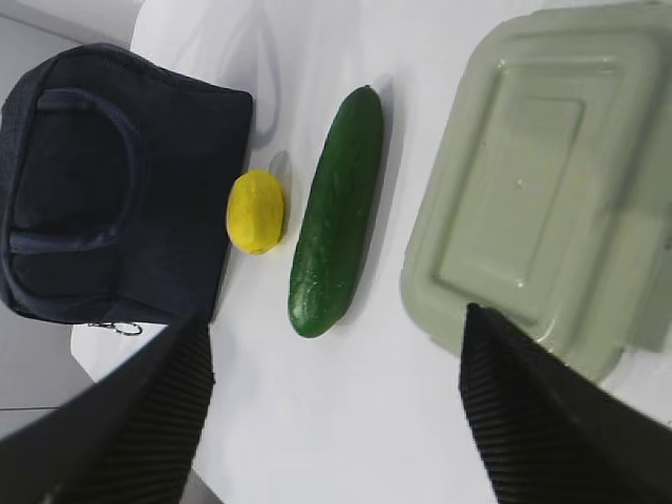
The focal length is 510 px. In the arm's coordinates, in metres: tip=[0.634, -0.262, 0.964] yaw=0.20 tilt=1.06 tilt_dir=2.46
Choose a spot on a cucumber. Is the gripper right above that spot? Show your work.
Cucumber: at (330, 247)
Spot straight below the gripper: (603, 364)
Gap right in the image ≈ -0.146 m
Gap up in the image ≈ 0.080 m
Image right, in the arm's axes = (cos(yaw), sin(yaw)) = (cos(0.20), sin(0.20)) = (0.980, 0.199)
Image up, in the arm's axes = (-sin(yaw), cos(yaw)) = (-0.199, 0.980)
Move = gap right × image right + gap up × image up = -0.146 × (0.980, 0.199) + 0.080 × (-0.199, 0.980) = (-0.159, 0.049) m
Target = tip + move = (0.634, -0.262) + (-0.159, 0.049) = (0.475, -0.213) m
Distance to move = √((-0.159)² + 0.049²) = 0.166 m
Lined up (within 0.02 m)? 0.166 ≥ 0.02, so no
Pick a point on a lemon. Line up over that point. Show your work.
Lemon: at (255, 212)
Spot straight below the gripper: (603, 364)
Gap right in the image ≈ -0.234 m
Gap up in the image ≈ 0.128 m
Image right, in the arm's axes = (cos(yaw), sin(yaw)) = (cos(0.20), sin(0.20)) = (0.980, 0.199)
Image up, in the arm's axes = (-sin(yaw), cos(yaw)) = (-0.199, 0.980)
Move = gap right × image right + gap up × image up = -0.234 × (0.980, 0.199) + 0.128 × (-0.199, 0.980) = (-0.255, 0.079) m
Target = tip + move = (0.634, -0.262) + (-0.255, 0.079) = (0.379, -0.183) m
Distance to move = √((-0.255)² + 0.079²) = 0.267 m
Lined up already (within 0.02 m)? 0.267 ≥ 0.02, so no
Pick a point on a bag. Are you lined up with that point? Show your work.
Bag: at (122, 149)
Spot straight below the gripper: (603, 364)
Gap right in the image ≈ -0.284 m
Gap up in the image ≈ 0.172 m
Image right, in the arm's axes = (cos(yaw), sin(yaw)) = (cos(0.20), sin(0.20)) = (0.980, 0.199)
Image up, in the arm's axes = (-sin(yaw), cos(yaw)) = (-0.199, 0.980)
Move = gap right × image right + gap up × image up = -0.284 × (0.980, 0.199) + 0.172 × (-0.199, 0.980) = (-0.313, 0.112) m
Target = tip + move = (0.634, -0.262) + (-0.313, 0.112) = (0.321, -0.150) m
Distance to move = √((-0.313)² + 0.112²) = 0.332 m
Lined up (within 0.02 m)? 0.332 ≥ 0.02, so no
